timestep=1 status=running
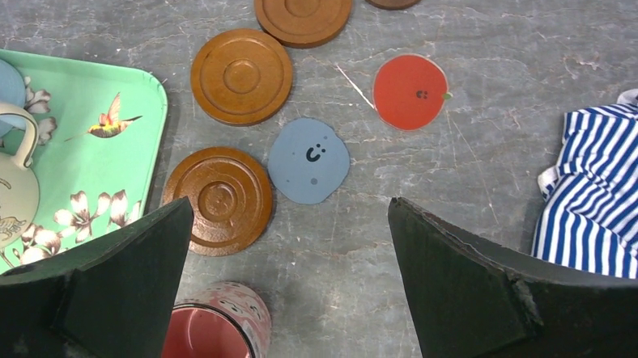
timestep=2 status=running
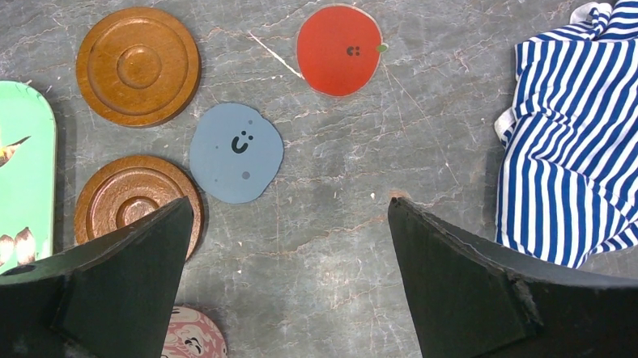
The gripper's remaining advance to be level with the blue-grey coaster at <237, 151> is five inches.
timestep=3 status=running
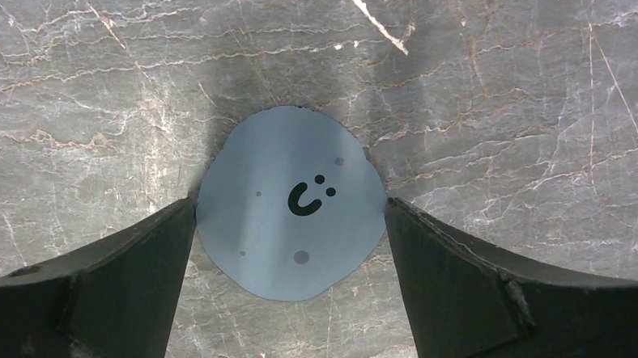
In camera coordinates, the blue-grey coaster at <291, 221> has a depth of six inches.
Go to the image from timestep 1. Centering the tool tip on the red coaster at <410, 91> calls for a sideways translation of five inches to the right.
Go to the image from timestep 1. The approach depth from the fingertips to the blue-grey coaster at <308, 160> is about six inches.
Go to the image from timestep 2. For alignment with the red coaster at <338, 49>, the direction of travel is right.
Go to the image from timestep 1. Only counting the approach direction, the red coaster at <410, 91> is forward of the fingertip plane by nine inches.
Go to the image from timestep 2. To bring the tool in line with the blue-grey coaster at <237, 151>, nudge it left.
